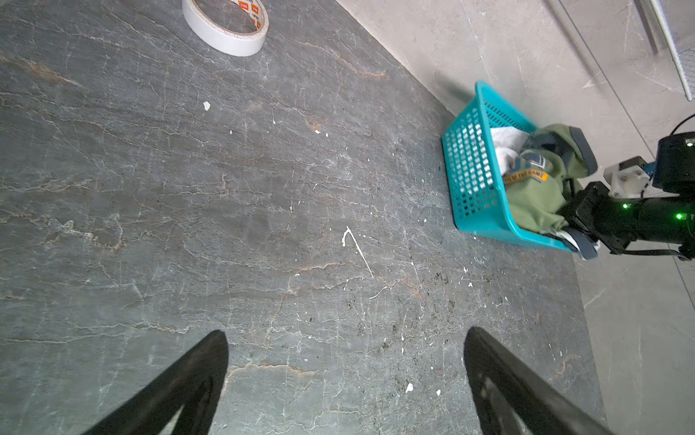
**Question:** Would the right arm have the shorter reach to the teal basket near (476, 186), if arms stood at the photo's left and right edges?
**Answer:** yes

**Question:** Compared with the left side of the image, does the right side show more or less of the tape roll near (237, 44)?
**Answer:** less

